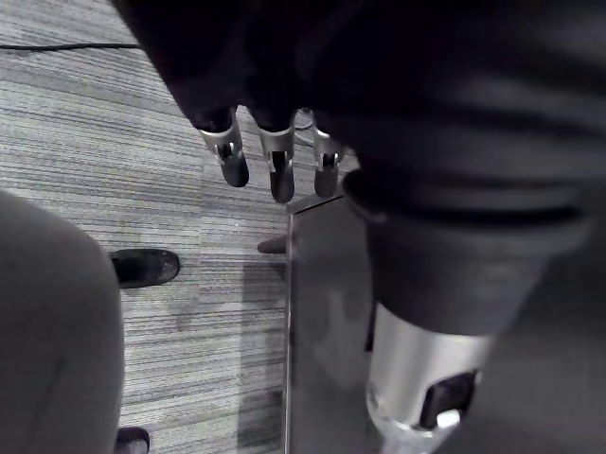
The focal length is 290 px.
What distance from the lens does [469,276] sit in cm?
6.8

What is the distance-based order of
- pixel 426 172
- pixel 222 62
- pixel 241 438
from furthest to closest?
pixel 241 438
pixel 222 62
pixel 426 172

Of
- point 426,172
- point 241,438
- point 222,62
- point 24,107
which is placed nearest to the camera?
point 426,172

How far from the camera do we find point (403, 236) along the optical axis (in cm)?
7.1

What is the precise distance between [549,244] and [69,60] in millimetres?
690

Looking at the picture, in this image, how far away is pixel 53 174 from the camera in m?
0.467

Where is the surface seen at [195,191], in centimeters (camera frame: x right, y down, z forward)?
(-22.7, -9.1, 56.7)

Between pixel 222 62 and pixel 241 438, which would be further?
pixel 241 438

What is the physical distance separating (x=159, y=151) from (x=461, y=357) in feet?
1.952

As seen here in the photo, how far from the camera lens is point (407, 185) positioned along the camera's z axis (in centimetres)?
6.7

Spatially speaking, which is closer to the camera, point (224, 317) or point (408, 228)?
point (408, 228)

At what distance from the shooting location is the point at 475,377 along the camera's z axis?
0.089 metres

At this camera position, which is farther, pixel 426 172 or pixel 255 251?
pixel 255 251

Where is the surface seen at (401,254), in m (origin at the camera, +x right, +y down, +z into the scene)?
(0.023, 0.004, 0.074)

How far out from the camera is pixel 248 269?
61.2cm

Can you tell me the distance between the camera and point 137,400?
0.515 meters

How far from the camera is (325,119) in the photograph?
8.5cm

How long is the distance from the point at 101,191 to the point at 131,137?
0.358 feet

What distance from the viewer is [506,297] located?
7.1 cm

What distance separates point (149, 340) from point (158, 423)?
15.2 centimetres

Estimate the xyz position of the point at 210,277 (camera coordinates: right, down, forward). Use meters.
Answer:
(-0.201, 0.080, 0.577)

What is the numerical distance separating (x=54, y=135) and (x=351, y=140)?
0.600m
